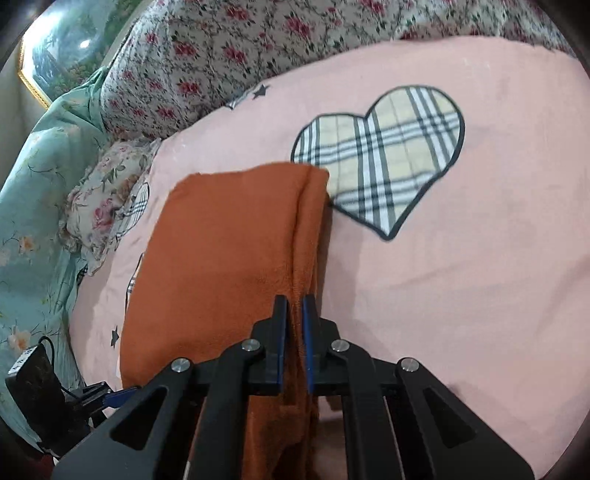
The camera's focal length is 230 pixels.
(1) How do the spot at pixel 152,370 and the spot at pixel 403,142 compare, which is closer to the camera?
1: the spot at pixel 152,370 2: the spot at pixel 403,142
Solution: 1
(2) What is the range offset of the spot at pixel 277,177 behind the spot at pixel 362,287?
1: 0.047m 2: 0.084m
Solution: 1
(3) How far is the spot at pixel 256,183 from me, looking through this camera?
1: 0.200m 2: 0.119m
Solution: 1
(4) What depth would a depth sensor at the camera report for the spot at pixel 170,88?
1: 0.394m 2: 0.247m
Solution: 1
